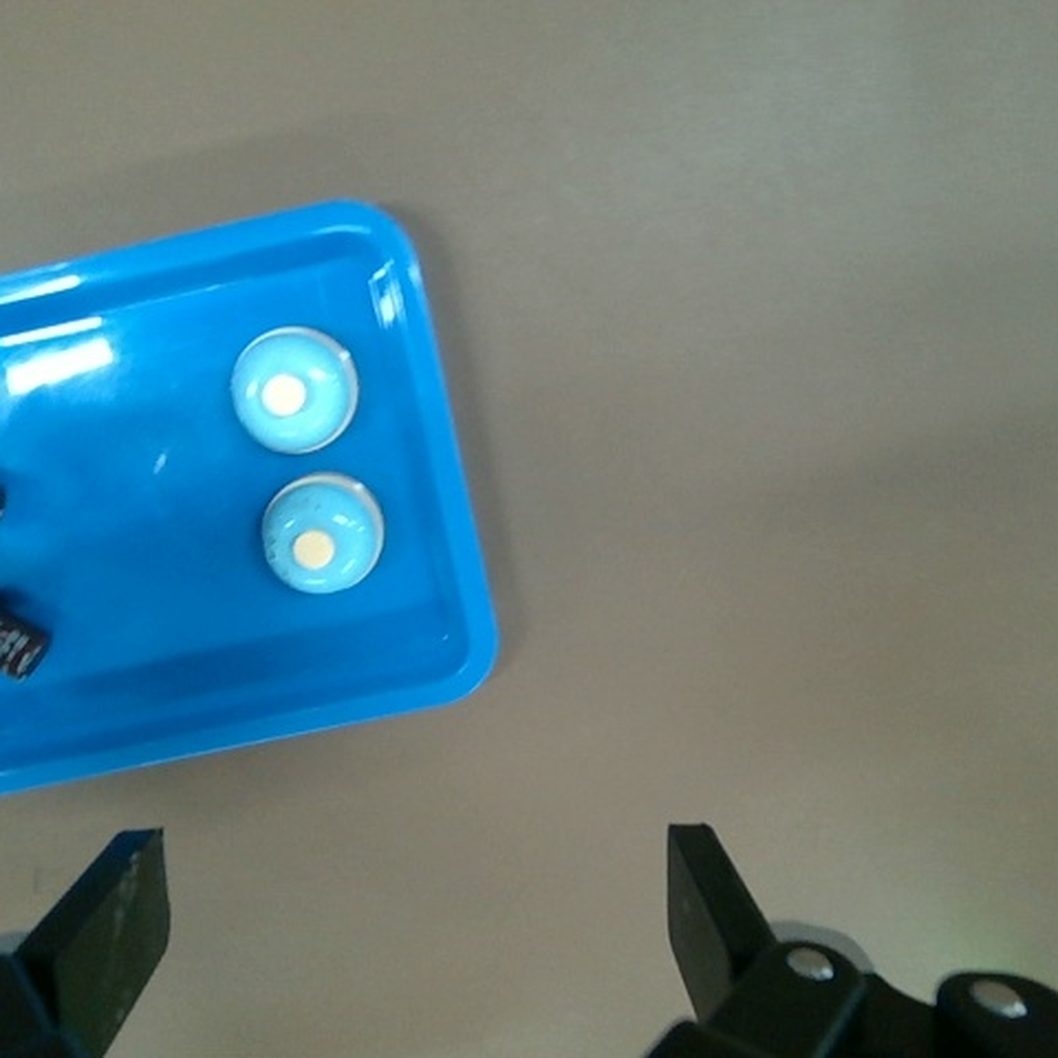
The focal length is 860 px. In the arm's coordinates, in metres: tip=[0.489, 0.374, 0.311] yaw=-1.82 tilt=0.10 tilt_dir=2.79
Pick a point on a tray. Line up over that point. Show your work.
Tray: pixel (67, 384)
Going straight down, the gripper lands at: (451, 529)
Gap right in the image ≈ -0.202 m
Gap up in the image ≈ 0.076 m
Image right, in the arm's axes = (cos(yaw), sin(yaw)) = (cos(-1.82), sin(-1.82)) = (-0.247, -0.969)
Image up, in the arm's axes = (-sin(yaw), cos(yaw)) = (0.969, -0.247)
Move = gap right * image right + gap up * image up = -0.202 * (-0.247, -0.969) + 0.076 * (0.969, -0.247) = (0.124, 0.177) m
Target = tip + move = (0.489, 0.374) + (0.124, 0.177) = (0.613, 0.551) m
Length of the move = sqrt(0.124^2 + 0.177^2) = 0.216 m
Lined up before the move (within 0.02 m)? 0.216 >= 0.02, so no
